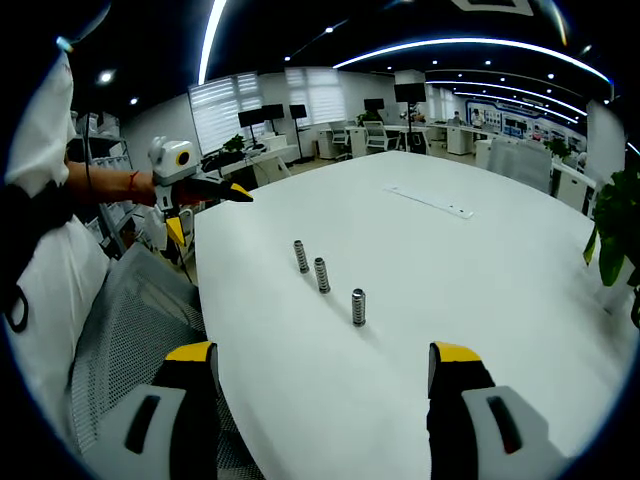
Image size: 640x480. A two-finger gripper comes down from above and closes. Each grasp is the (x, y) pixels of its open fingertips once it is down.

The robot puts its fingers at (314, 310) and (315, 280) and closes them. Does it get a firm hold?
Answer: No

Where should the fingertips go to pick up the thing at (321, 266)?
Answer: [[311, 281], [332, 270]]

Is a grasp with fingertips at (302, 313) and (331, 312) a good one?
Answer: No

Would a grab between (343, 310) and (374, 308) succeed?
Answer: Yes

